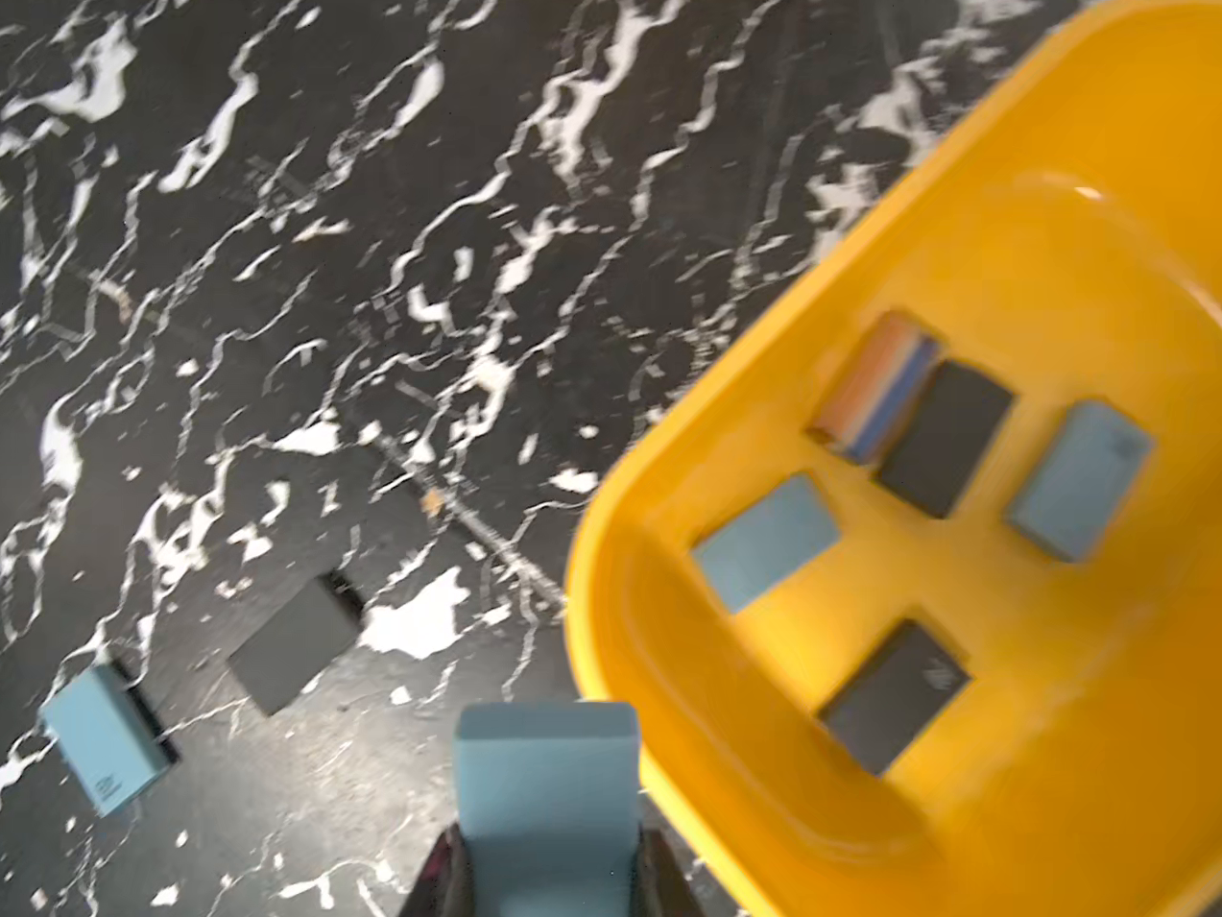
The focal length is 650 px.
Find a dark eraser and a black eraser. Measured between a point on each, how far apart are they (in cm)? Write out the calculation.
Dark eraser: pixel (924, 472), depth ≈ 20.9 cm
Black eraser: pixel (912, 676), depth ≈ 20.8 cm
Difference across the image ≈ 6.1 cm
Depth difference = 20.9 - 20.8 = 0.1 cm
Distance = sqrt(difference across the image^2 + depth difference^2) = sqrt(6.1^2 + 0.1^2) = 6.1 cm
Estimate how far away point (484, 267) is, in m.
0.24
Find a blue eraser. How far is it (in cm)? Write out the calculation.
Location: (112, 753)
Edges: (70, 683), (138, 792)
Size in the image = sqrt((138 - 70)^2 + (792 - 683)^2) = 128 px
Physical size ≈ 4.4 cm
Depth = focal length * physical size / size in the image = 650 * 4.4 / 128 = 22.3 cm
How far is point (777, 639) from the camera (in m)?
0.22
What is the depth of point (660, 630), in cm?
21.8
